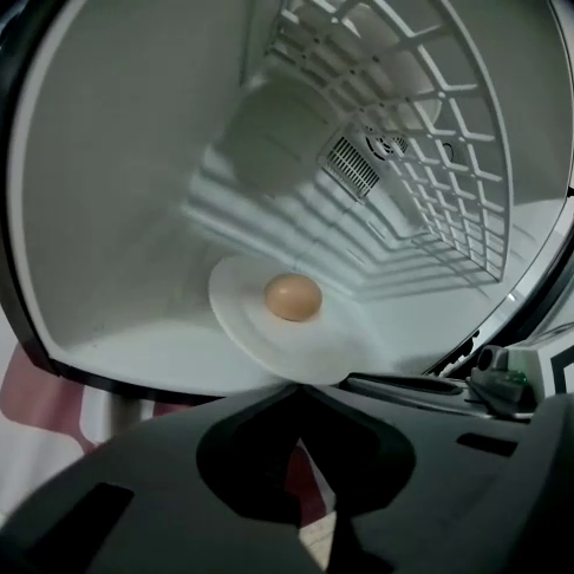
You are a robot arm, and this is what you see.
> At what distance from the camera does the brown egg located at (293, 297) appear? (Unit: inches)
5.6
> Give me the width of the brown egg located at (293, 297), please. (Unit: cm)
4.8
